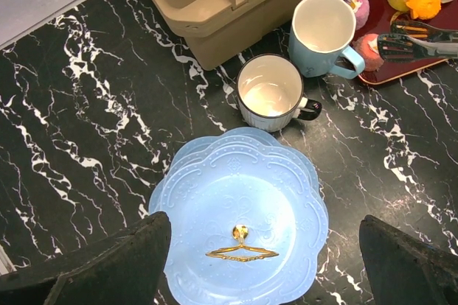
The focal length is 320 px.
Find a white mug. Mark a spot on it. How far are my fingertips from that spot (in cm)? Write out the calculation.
Where the fingertips would meet: pixel (263, 217), depth ≈ 14.9 cm
White mug: pixel (273, 102), depth ≈ 41.6 cm
Forward = object depth − fingertip depth = 41.6 − 14.9 = 26.7 cm
Right of the fingertips ≈ 0.9 cm
Down from the fingertips ≈ -11.8 cm
Total distance = √(forward² + right² + down²) = √(26.7² + 0.9² + (-11.8)²) = 29.2 cm
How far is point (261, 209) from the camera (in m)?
0.294
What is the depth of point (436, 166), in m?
0.514
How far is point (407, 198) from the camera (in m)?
0.508
